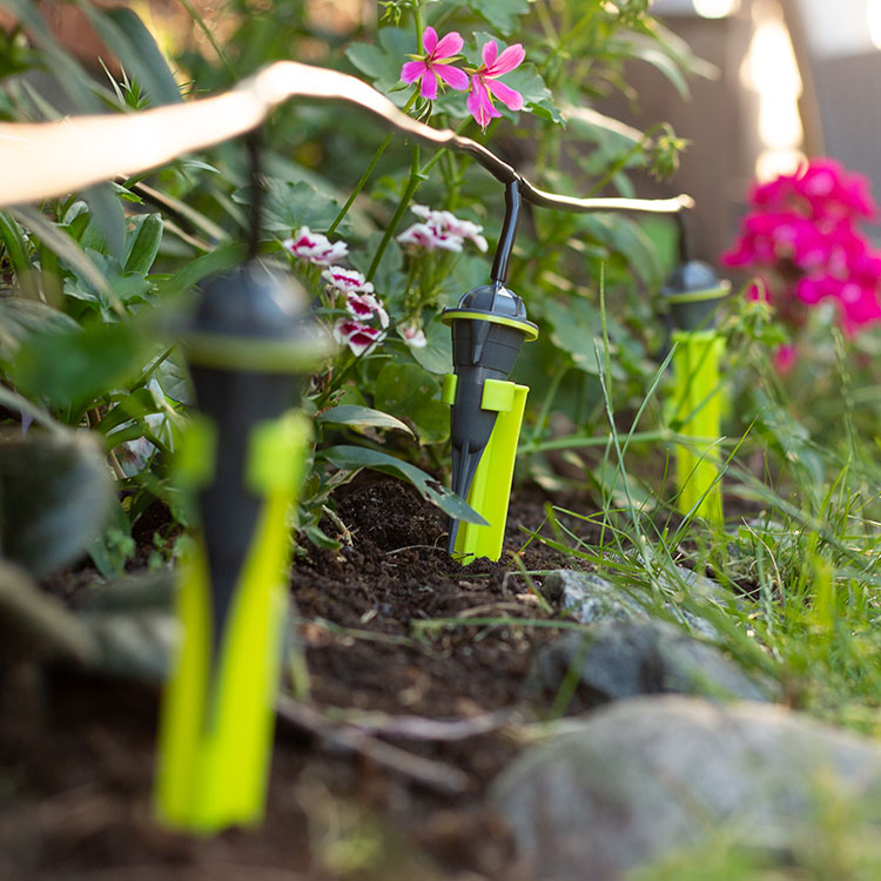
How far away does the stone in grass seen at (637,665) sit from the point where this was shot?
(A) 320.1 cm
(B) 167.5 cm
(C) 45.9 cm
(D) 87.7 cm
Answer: (C)
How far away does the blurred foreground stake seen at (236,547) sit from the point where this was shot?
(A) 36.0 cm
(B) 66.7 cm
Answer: (A)
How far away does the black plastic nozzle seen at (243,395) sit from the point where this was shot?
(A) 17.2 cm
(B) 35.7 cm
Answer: (B)
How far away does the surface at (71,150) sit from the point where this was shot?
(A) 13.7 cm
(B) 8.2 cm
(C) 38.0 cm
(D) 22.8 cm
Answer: (C)
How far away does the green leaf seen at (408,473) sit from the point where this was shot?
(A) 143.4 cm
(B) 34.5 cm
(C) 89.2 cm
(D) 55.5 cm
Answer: (D)
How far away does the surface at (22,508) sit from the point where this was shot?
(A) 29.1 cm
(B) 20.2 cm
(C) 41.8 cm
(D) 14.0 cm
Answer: (C)
